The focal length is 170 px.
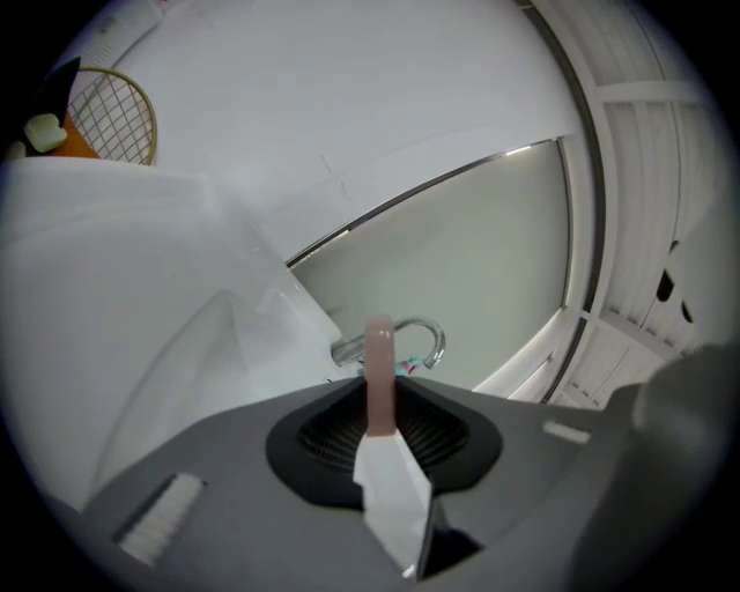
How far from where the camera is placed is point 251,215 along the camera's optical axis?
0.953ft

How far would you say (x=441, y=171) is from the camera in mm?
355

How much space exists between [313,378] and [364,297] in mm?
342

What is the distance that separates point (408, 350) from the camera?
0.767 m

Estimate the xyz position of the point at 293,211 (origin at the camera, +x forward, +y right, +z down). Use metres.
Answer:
(0.313, -0.159, -0.168)

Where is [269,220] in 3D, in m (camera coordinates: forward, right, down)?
(0.306, -0.206, -0.150)

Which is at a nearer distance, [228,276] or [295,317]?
[228,276]

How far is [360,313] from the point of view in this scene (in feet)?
2.005

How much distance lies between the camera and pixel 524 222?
0.693 m

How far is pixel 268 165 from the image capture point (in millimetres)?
265

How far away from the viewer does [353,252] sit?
1.722ft

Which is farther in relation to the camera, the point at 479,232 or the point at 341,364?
the point at 479,232

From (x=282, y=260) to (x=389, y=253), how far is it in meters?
0.332

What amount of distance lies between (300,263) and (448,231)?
52.0 cm

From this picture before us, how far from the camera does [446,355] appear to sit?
34.40 inches

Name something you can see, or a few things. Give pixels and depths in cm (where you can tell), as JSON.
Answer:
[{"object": "faucet", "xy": [438, 339], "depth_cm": 34.8}, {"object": "dish", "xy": [378, 367]}]

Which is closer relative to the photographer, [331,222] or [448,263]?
[331,222]

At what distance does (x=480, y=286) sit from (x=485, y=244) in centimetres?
19.7
